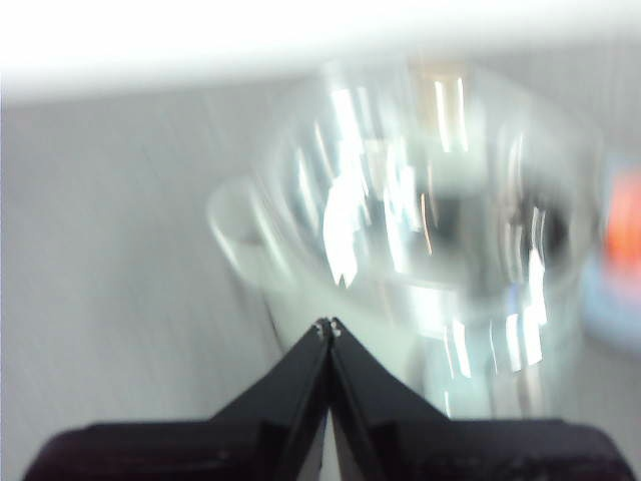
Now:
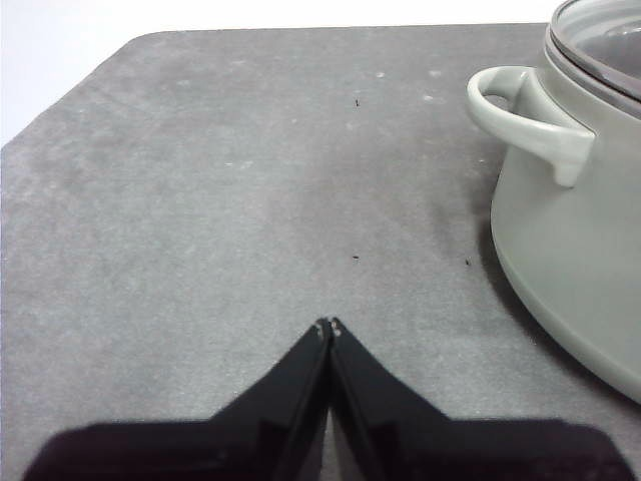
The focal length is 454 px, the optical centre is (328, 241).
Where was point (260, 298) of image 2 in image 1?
[95, 393]
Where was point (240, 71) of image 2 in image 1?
[28, 150]
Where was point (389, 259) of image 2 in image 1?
[196, 329]
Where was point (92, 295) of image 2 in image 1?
out of view
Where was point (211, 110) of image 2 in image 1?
[7, 205]
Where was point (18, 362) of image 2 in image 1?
out of view
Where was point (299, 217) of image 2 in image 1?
[117, 308]
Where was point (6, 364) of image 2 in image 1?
out of view
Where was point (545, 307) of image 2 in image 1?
hidden
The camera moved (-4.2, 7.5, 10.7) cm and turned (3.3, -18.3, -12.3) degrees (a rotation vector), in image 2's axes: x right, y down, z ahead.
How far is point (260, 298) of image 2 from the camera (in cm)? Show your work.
Match in image 1: (95, 393)
Lens distortion: small
Without the rotation = (95, 393) rotated by (-3.3, 18.3, 12.3) degrees = (228, 370)
Parallax in y = 370 - 298 = 72 px
Pixels from centre = 370 - 241 = 129 px
Depth = (focal length * move down - pixels from centre * move ahead) / parallax = (454 * 7.5 - 129 * 10.7) / 72 = (3405 - 1380.3) / 72 = 2024.7 / 72 = 28.1 cm
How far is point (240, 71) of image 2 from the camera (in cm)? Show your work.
Match in image 1: (28, 150)
Lens distortion: small
Without the rotation = (28, 150) rotated by (-3.3, 18.3, 12.3) degrees = (225, 148)
Parallax in y = 148 - 71 = 77 px
Pixels from centre = 148 - 241 = -93 px
Depth = (focal length * move down - pixels from centre * move ahead) / parallax = (454 * 7.5 - (-93) * 10.7) / 77 = (3405 - (-995.1)) / 77 = 4400.1 / 77 = 57.1 cm
